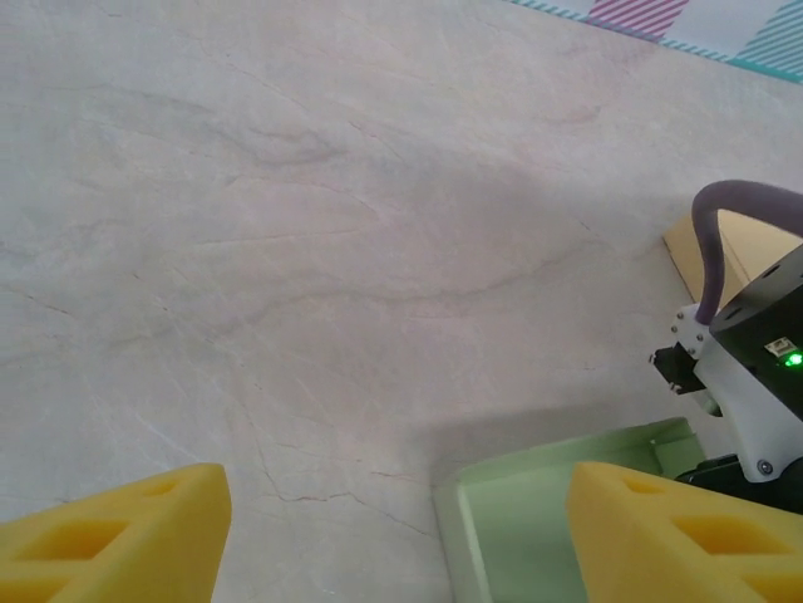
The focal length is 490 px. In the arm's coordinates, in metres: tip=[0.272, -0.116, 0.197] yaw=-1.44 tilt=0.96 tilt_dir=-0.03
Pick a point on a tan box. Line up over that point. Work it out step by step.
Tan box: at (754, 244)
Where the gripper would land: (315, 537)
Offset right in the picture ≈ 0.285 m
Offset up in the picture ≈ 0.183 m
Picture right, in the arm's axes = (cos(yaw), sin(yaw)) = (cos(-1.44), sin(-1.44)) = (0.130, -0.991)
Picture up, in the arm's axes = (-sin(yaw), cos(yaw)) = (0.991, 0.130)
Move = offset right · picture right + offset up · picture up = 0.285 · (0.130, -0.991) + 0.183 · (0.991, 0.130) = (0.218, -0.259) m
Target = tip + move = (0.272, -0.116) + (0.218, -0.259) = (0.490, -0.375) m
Distance to move = √(0.218² + (-0.259)²) = 0.339 m
Lined up to begin with (within 0.02 m)? 0.339 ≥ 0.02, so no
